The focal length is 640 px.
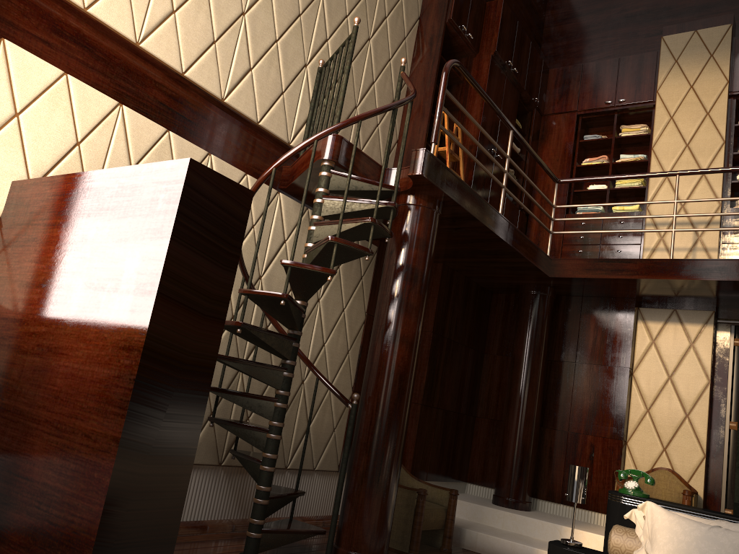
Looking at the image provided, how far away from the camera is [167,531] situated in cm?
208

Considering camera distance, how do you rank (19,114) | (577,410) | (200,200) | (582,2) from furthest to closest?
(582,2) → (577,410) → (19,114) → (200,200)

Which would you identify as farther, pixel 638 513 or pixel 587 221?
pixel 587 221

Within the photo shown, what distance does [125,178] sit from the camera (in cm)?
231

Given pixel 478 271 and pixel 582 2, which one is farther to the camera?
pixel 582 2

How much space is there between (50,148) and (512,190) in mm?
4619

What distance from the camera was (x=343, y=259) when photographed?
3447 millimetres

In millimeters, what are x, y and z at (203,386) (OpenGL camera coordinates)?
(-567, -374, -2192)

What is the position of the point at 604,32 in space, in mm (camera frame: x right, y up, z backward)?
(2557, 2667, -6968)

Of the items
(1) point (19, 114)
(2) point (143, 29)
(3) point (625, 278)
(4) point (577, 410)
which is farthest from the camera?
(4) point (577, 410)

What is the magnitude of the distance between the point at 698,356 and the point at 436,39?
3.43 metres

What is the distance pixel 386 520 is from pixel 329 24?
336 cm

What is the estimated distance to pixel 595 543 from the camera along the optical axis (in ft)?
15.2

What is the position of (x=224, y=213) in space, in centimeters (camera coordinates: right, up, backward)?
(-51, 22, -225)

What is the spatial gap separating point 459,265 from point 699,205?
2.16 metres

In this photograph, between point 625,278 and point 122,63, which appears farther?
point 625,278

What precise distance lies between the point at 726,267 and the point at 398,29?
3.15 m

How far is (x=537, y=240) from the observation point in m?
6.39

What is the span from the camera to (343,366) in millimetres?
4808

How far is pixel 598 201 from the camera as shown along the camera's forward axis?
6.48 meters

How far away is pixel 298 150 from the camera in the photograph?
334 cm

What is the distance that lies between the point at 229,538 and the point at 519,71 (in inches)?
192

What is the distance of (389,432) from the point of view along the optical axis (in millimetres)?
3684
